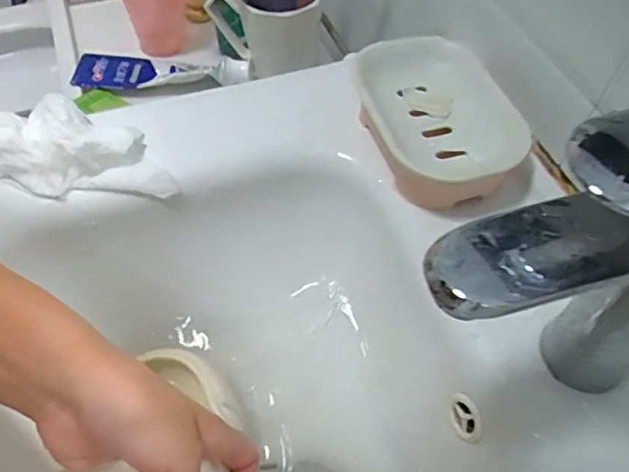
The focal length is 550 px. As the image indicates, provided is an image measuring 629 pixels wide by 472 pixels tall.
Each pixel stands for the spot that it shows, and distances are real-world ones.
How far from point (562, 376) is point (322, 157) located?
22.7 centimetres

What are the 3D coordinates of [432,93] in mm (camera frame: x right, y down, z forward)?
(88, -107, 412)

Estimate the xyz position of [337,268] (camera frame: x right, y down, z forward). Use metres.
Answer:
(0.018, 0.027, 0.445)

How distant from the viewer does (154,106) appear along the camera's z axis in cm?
43.9

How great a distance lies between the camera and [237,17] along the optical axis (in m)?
0.575

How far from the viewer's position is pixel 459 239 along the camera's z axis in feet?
0.671

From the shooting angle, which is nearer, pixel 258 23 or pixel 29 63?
pixel 258 23

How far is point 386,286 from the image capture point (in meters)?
0.422

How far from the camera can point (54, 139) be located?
0.368 m

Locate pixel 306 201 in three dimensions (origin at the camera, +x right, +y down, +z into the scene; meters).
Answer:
(-0.007, -0.027, 0.436)

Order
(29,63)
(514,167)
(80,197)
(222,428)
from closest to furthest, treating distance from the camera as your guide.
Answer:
(222,428), (514,167), (80,197), (29,63)

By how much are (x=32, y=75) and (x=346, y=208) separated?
996mm

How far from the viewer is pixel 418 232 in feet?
1.302

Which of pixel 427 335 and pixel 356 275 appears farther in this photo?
pixel 356 275

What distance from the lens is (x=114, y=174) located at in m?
0.393

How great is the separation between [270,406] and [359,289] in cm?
11.5

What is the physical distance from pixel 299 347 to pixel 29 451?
0.200m

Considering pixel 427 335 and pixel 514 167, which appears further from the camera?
pixel 427 335

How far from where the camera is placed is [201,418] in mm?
276

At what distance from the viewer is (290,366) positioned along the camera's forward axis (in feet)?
1.438

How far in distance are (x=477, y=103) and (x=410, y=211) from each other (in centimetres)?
9.3

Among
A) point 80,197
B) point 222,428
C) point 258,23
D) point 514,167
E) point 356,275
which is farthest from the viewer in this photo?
point 258,23

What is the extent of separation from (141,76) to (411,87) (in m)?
0.333
